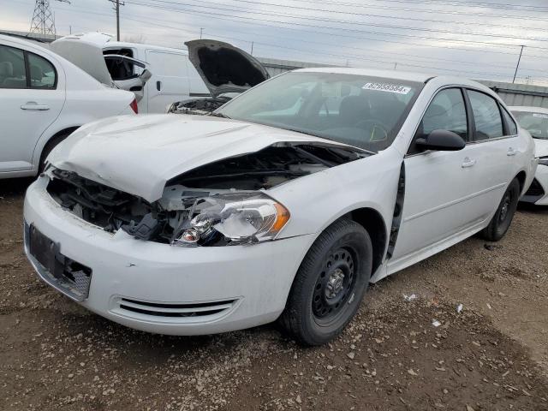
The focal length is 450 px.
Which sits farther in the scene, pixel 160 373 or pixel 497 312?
pixel 497 312

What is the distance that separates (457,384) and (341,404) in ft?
2.41

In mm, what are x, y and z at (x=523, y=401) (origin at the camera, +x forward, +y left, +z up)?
(2426, -1348, -1056)

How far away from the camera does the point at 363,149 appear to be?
2885mm

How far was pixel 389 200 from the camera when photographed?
9.29 ft

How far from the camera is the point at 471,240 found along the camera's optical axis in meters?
4.93

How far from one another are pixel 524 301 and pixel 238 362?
2520 mm

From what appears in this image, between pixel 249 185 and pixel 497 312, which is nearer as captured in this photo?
pixel 249 185

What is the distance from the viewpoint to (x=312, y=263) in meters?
2.33

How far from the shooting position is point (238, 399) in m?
2.16

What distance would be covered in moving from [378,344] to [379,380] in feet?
1.09

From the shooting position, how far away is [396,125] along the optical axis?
3045mm

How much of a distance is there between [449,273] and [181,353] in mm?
2566

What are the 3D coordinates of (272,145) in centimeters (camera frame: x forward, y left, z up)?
(244, 1, 32)

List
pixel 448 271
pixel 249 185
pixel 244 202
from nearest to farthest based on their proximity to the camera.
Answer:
pixel 244 202 < pixel 249 185 < pixel 448 271

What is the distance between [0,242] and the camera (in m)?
3.58

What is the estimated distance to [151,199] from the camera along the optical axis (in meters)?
2.11

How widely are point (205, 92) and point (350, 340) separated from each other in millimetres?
6978

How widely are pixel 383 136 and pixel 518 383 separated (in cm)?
168

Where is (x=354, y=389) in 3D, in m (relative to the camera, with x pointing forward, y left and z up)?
(2.33, -0.42, -0.95)

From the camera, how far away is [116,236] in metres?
2.12

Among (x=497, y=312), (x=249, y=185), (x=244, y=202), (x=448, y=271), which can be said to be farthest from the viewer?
(x=448, y=271)
